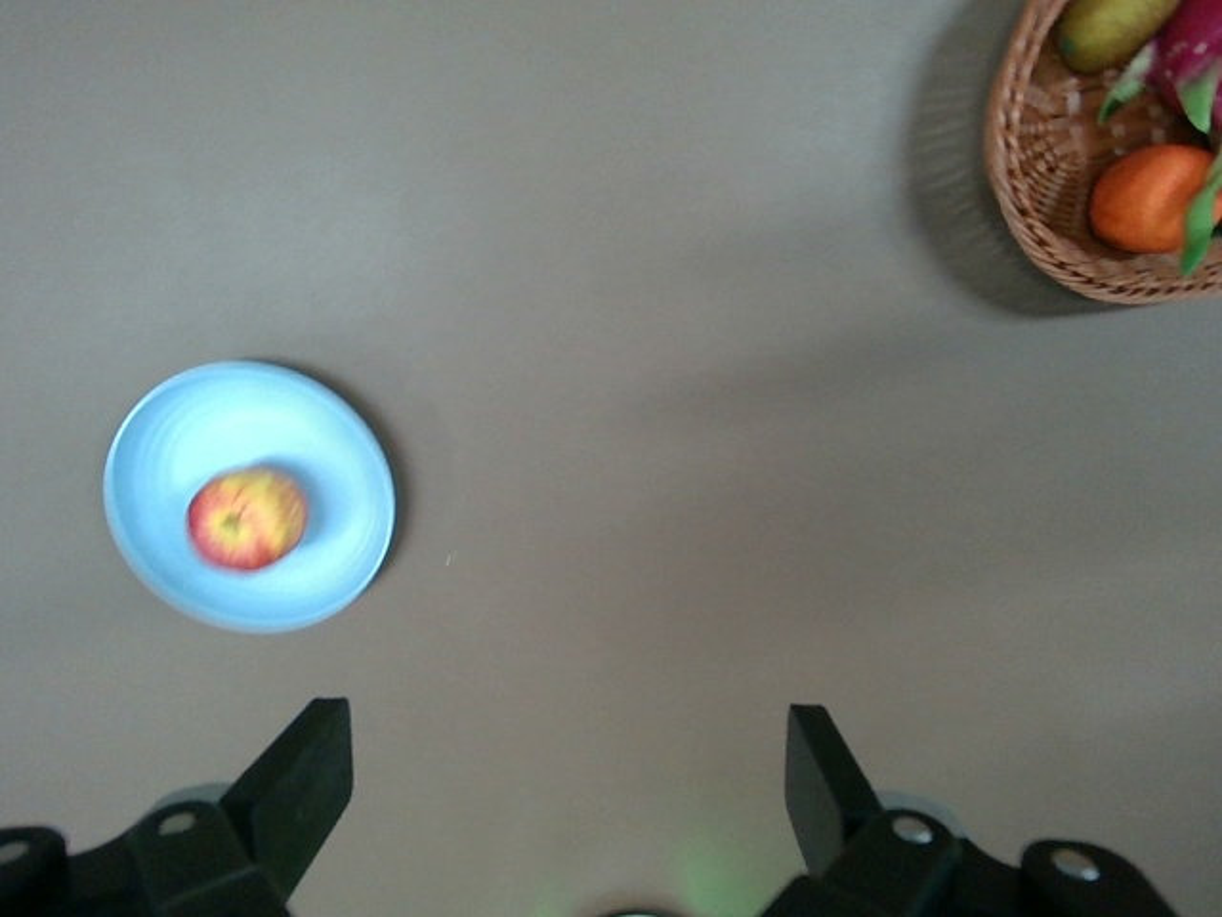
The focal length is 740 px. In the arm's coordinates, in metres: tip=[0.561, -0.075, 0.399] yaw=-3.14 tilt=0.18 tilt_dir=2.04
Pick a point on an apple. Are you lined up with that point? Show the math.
Apple: pixel (249, 514)
Going straight down, the gripper lands at: (559, 420)
Gap right in the image ≈ -0.209 m
Gap up in the image ≈ -0.045 m
Image right, in the arm's axes = (cos(yaw), sin(yaw)) = (cos(-3.14), sin(-3.14)) = (-1.000, -0.002)
Image up, in the arm's axes = (-sin(yaw), cos(yaw)) = (0.002, -1.000)
Move = gap right × image right + gap up × image up = -0.209 × (-1.000, -0.002) + (-0.045) × (0.002, -1.000) = (0.209, 0.045) m
Goal = tip + move = (0.561, -0.075) + (0.209, 0.045) = (0.770, -0.030) m
Length of the move = √(0.209² + 0.045²) = 0.214 m
Lined up (within 0.02 m)? 0.214 ≥ 0.02, so no
